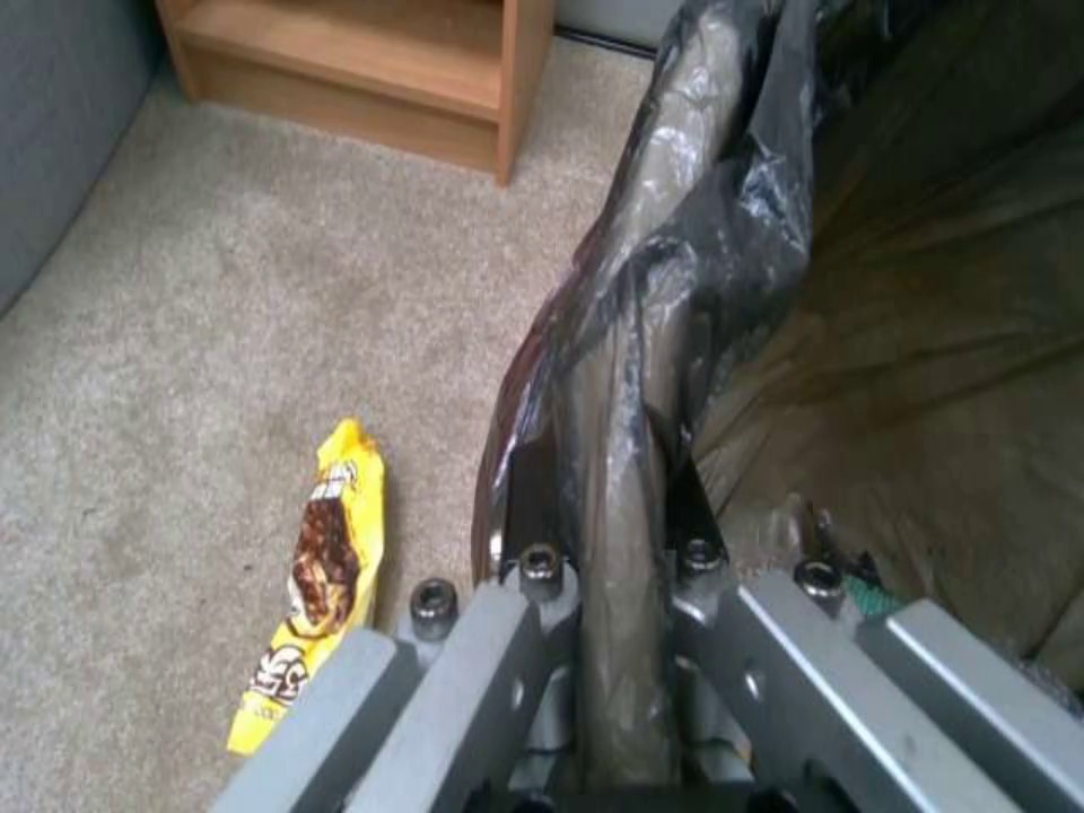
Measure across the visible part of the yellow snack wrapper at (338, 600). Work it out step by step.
Real size ≈ 5.7 cm
Edge pixels: (287, 584), (373, 612)
Size in the image = √((373 − 287)² + (612 − 584)²) = 90 px
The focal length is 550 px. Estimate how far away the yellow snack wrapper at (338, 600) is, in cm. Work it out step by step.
Distance from the camera = focal length × real size / size in the image = 550 × 5.7 / 90 = 34.8 cm
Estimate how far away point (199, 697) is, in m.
0.357
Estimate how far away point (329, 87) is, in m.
0.621
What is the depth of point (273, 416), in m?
0.463
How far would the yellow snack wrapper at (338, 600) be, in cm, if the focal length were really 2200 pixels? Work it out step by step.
Distance from the camera = focal length × real size / size in the image = 2200 × 5.7 / 90 = 139.3 cm
